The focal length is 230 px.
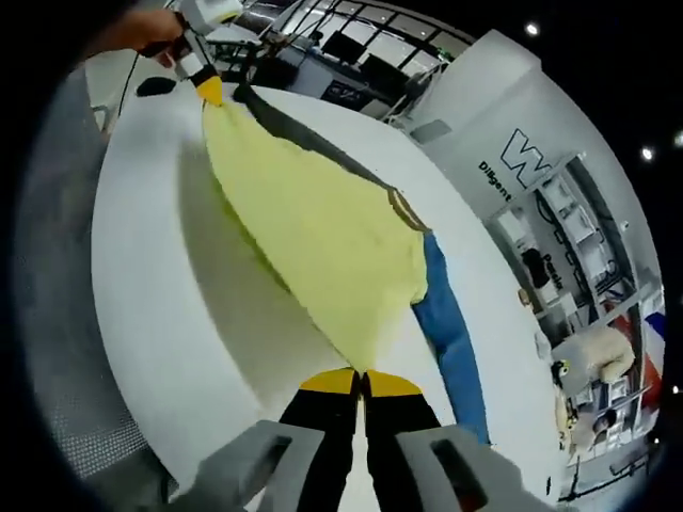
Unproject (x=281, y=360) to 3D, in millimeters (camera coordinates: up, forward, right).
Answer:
(-79, 175, -62)

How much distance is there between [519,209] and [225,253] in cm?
236.2

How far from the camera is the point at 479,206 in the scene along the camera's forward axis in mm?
2222

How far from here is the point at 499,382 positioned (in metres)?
0.356

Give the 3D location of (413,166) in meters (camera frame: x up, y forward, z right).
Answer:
(0.349, 0.708, 0.206)

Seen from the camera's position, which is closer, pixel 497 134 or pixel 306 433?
pixel 306 433

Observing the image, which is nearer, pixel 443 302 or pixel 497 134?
pixel 443 302

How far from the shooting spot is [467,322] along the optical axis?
38.5cm

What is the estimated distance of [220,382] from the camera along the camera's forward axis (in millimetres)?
136

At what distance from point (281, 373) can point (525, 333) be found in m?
0.812

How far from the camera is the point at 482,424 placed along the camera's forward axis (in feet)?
0.858

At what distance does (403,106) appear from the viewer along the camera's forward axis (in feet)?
6.642

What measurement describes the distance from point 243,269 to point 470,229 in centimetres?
73.6

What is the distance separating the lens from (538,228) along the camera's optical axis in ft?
6.005

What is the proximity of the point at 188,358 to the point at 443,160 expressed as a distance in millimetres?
2824

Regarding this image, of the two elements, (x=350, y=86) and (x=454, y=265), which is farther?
(x=350, y=86)

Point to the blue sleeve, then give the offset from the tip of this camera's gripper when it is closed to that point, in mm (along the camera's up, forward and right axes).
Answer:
(454, 341), offset (-62, 192, 147)

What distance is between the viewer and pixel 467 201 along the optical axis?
229.6 cm
